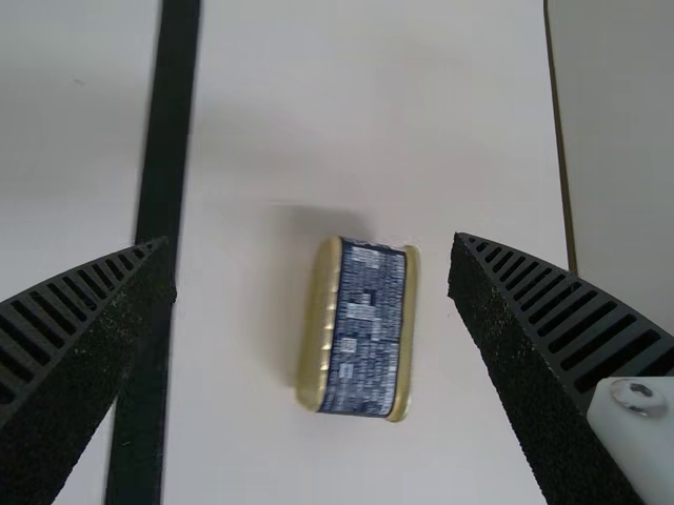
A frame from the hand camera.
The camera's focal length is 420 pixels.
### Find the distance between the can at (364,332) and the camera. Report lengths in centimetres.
22.0 centimetres

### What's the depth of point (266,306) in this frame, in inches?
9.9 inches

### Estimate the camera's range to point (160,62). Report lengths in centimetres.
24.9 centimetres

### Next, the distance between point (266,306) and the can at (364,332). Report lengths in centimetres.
6.6 centimetres

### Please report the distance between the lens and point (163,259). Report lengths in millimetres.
115 millimetres

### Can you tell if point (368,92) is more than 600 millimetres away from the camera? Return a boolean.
false

